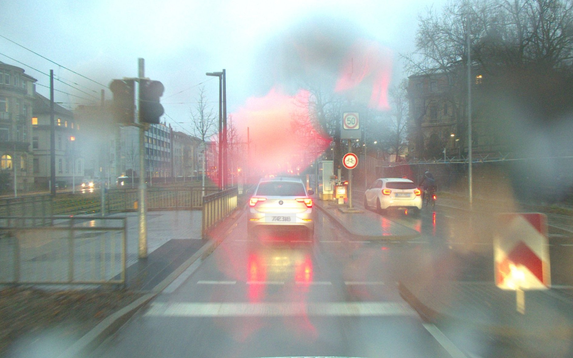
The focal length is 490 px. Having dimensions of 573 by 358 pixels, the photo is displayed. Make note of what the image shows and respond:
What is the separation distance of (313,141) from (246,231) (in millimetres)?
8256

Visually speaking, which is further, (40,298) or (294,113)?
(294,113)

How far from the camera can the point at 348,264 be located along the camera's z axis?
1918 cm

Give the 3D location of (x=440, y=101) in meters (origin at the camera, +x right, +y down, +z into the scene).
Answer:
(1.70, -0.81, 5.42)

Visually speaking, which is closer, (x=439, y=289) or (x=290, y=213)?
(x=439, y=289)

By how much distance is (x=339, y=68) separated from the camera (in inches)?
737

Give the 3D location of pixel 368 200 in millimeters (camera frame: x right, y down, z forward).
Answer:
(3200, 791, 19166)

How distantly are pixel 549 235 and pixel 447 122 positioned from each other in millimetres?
1539

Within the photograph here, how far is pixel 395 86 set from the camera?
727 inches

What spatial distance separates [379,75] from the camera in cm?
1856

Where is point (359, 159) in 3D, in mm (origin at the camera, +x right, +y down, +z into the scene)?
(2833, -736, 19183)

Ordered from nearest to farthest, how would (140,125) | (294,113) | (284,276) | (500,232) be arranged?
(500,232) < (140,125) < (284,276) < (294,113)

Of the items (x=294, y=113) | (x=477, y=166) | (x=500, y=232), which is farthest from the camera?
(x=294, y=113)

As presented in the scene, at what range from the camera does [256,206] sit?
11631mm

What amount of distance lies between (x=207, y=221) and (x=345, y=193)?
11.8 m

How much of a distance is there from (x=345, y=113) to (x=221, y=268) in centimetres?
1185

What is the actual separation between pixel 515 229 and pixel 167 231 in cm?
961

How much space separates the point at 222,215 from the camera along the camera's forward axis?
15.2 m

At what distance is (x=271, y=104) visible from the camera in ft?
62.5

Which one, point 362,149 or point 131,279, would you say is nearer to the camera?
point 131,279

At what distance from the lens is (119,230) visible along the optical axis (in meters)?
6.48

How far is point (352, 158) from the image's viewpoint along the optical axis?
1917 centimetres

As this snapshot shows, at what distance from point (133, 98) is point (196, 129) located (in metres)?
16.1
